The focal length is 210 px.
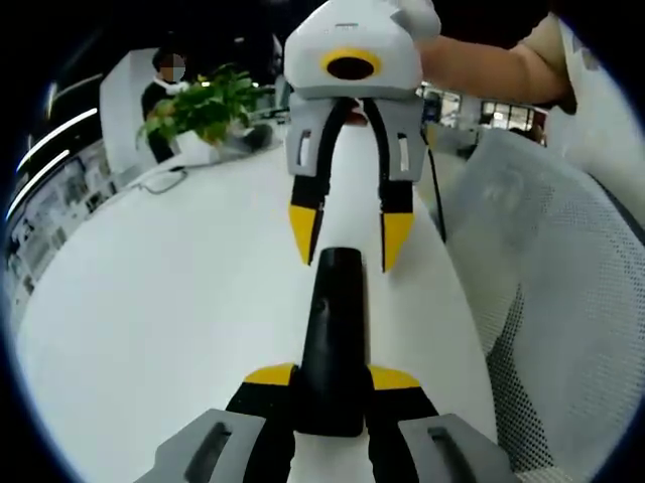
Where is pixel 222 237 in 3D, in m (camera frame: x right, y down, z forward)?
(-0.135, -0.026, 0.234)

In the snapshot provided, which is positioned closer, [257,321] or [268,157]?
[257,321]

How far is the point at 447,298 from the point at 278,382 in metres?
0.150

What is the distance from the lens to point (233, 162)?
1.674ft

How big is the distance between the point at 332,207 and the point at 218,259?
6.26 inches

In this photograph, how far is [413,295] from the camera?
168 mm

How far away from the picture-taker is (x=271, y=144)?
66.0 cm

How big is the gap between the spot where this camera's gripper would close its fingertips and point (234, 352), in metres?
0.070

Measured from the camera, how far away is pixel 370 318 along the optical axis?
15.2 cm

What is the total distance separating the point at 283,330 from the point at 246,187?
298 millimetres

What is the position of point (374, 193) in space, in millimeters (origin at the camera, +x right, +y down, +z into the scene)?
(65, -103, 316)

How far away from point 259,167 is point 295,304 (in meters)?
0.399

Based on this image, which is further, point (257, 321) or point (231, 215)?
point (231, 215)

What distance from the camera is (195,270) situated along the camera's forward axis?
0.193m

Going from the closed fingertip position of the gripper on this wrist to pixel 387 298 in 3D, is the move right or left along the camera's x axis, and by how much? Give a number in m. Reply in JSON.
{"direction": "right", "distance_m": 0.047}

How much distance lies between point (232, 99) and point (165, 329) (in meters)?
0.592

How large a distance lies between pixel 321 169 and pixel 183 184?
1.561 ft

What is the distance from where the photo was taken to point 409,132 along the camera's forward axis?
0.118 metres

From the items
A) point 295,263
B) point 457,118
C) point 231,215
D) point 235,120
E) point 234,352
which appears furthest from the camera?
point 457,118

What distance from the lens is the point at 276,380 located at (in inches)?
3.16

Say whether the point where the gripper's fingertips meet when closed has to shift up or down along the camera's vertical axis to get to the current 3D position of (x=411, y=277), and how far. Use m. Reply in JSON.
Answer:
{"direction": "up", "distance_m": 0.034}

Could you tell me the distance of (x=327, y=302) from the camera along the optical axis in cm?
14.2

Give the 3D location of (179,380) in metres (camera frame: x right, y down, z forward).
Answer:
(-0.112, 0.089, 0.107)

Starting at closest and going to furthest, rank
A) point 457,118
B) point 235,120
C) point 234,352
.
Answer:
point 234,352 → point 235,120 → point 457,118

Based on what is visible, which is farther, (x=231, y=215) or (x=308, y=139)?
(x=231, y=215)

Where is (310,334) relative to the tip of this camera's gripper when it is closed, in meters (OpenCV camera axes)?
(-0.011, -0.003, 0.004)

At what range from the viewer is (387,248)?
15.4 centimetres
